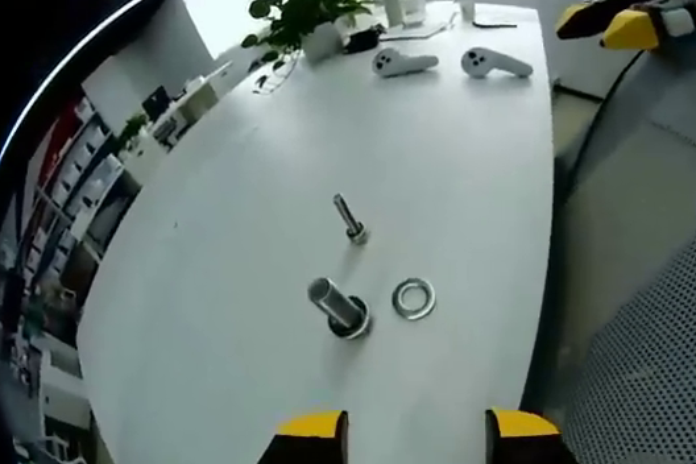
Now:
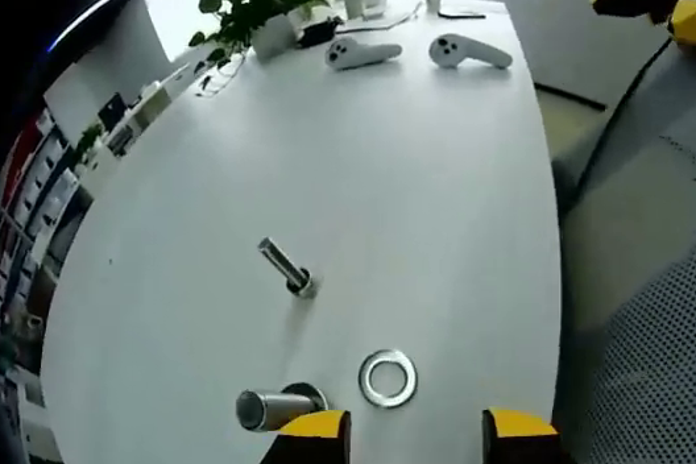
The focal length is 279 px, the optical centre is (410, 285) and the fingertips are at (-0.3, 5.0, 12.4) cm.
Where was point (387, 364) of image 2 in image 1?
[415, 288]
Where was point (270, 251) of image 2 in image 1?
[340, 201]
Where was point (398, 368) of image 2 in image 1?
[423, 291]
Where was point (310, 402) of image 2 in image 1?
[358, 311]
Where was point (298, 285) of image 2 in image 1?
[355, 232]
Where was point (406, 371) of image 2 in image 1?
[429, 292]
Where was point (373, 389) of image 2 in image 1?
[403, 304]
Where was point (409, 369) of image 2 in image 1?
[431, 291]
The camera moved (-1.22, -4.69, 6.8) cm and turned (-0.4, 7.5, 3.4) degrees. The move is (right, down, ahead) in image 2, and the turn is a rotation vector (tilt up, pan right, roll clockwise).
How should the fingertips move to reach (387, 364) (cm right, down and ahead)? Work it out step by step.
Same point in image 1: (415, 288)
Lens distortion: small
With the camera's turn undone = (415, 288) rotated by (0.4, -7.5, -3.4) degrees = (378, 287)
Parallax in y = 287 - 364 = -77 px
Pixels from centre = 287 - 285 = 2 px
Depth = (focal length × move down - pixels from centre × move ahead) / parallax = (279 × (-4.69) - 2 × 6.8) / (-77) = (-1308.51 - 13.6) / (-77) = -1322.11 / (-77) = 17.2 cm
Right of the camera ≈ -1.4 cm
Down from the camera ≈ 5.0 cm
Offset = (right, down, depth) - fingertips = (-1.4, 5.0, 17.2) - (-0.3, 5.0, 12.4) = (-1.1, 0.0, 4.8) cm
If I closed now, would that point be between the fingertips? no
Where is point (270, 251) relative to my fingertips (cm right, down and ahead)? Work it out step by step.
Same point in image 1: (340, 201)
Lens distortion: too large to triangulate
Depth ≈ 14.0 cm
Right of the camera ≈ -7.7 cm
Down from the camera ≈ -1.9 cm
Offset = (right, down, depth) - fingertips = (-7.7, -1.9, 14.0) - (-0.3, 5.0, 12.4) = (-7.4, -6.9, 1.6) cm
If I closed now, would that point be between the fingertips? no
